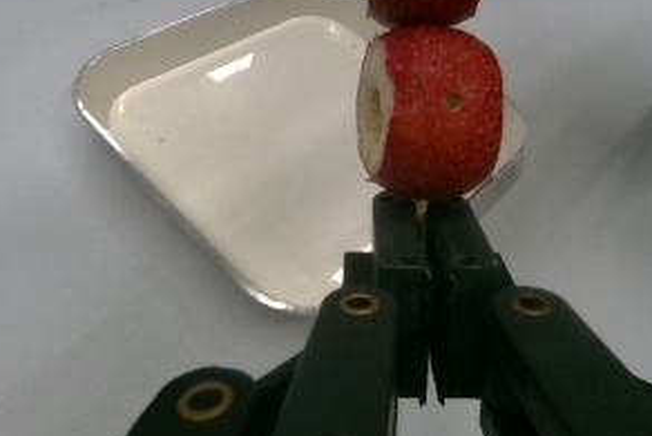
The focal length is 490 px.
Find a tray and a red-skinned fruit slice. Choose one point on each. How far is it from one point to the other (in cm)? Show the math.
Tray: pixel (217, 99), depth ≈ 21.6 cm
Red-skinned fruit slice: pixel (429, 92), depth ≈ 7.9 cm
Offset across the image ≈ 8.1 cm
Depth offset = 21.6 - 7.9 = 13.7 cm
Straight-line distance = √(offset across the image² + depth offset²) = √(8.1² + 13.7²) = 15.9 cm
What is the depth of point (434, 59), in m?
0.079
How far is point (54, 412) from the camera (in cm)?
13.7
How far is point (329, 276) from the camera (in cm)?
17.5
